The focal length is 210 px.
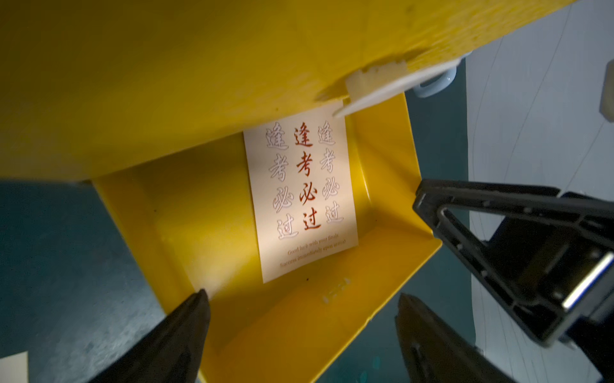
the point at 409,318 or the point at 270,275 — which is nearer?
the point at 409,318

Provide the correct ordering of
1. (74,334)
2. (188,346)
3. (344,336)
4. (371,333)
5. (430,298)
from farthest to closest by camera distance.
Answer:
(430,298)
(371,333)
(74,334)
(344,336)
(188,346)

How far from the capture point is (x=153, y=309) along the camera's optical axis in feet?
0.628

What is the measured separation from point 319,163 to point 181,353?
142mm

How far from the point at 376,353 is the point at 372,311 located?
24.0cm

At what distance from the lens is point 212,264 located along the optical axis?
152 mm

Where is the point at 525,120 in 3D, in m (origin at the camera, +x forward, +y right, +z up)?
(0.431, 0.446, 0.124)

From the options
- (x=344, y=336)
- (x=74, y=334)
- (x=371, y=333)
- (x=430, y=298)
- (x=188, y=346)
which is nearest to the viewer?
(x=188, y=346)

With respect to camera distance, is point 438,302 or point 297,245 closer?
point 297,245

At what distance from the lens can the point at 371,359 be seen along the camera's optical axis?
1.035 feet

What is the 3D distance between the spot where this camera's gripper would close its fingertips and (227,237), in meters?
0.084

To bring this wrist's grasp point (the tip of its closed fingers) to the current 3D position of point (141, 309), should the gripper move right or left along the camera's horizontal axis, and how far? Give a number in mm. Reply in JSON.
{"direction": "left", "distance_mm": 141}

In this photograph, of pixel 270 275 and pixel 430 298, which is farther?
pixel 430 298

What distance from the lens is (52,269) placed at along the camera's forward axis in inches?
6.40

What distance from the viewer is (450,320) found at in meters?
0.424

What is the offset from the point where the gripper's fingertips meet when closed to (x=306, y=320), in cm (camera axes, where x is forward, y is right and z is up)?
(6.3, 0.2, -4.2)

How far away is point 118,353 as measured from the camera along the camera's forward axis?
0.179 meters

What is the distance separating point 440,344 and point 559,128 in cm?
55.6

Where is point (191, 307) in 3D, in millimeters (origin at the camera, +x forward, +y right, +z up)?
(87, -46, -46)

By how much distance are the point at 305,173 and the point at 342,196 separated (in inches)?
1.64

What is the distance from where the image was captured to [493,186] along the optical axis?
0.475 ft

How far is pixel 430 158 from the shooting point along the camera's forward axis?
0.406 m

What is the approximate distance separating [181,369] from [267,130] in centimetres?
13.3

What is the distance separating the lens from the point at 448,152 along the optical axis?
1.427ft

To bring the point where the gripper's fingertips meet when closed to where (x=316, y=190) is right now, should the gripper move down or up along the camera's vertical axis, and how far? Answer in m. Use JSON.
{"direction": "up", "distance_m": 0.048}

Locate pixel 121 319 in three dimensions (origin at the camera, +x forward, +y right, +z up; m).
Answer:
(0.181, -0.154, -0.106)

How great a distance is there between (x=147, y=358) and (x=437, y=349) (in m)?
0.090
